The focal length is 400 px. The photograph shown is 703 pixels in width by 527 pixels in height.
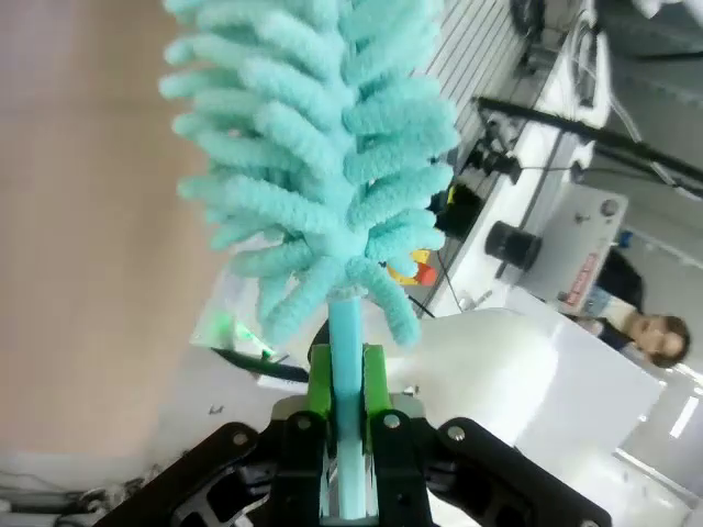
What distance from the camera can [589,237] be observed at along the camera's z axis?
0.92 metres

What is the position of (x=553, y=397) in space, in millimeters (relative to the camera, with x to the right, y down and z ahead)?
(402, 258, 709)

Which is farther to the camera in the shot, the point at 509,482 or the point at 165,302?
the point at 165,302

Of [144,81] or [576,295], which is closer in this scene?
[144,81]

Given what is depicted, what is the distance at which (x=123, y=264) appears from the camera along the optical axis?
0.896 ft

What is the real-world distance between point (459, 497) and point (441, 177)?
0.289 ft

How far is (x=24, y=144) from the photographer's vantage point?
7.21 inches

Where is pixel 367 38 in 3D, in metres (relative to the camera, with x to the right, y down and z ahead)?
(0.003, -0.056, 0.086)

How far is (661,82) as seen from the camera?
2063 mm

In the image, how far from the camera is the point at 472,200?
795 mm

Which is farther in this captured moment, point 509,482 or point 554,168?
point 554,168

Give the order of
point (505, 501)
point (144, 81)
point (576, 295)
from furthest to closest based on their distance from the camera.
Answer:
point (576, 295)
point (144, 81)
point (505, 501)

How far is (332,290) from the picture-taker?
104 millimetres

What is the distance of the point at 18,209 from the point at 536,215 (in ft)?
3.39

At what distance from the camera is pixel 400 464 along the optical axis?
87mm

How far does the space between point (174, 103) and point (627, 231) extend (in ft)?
9.03

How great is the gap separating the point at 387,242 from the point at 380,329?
303 millimetres

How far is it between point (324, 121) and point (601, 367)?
75.2cm

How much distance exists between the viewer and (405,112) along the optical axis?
0.301 ft

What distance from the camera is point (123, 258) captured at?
27.2 cm

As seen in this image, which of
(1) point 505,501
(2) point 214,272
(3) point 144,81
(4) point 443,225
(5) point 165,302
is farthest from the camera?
(4) point 443,225

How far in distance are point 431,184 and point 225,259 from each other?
0.27 meters

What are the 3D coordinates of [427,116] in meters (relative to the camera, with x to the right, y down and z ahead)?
(0.018, -0.038, 0.093)
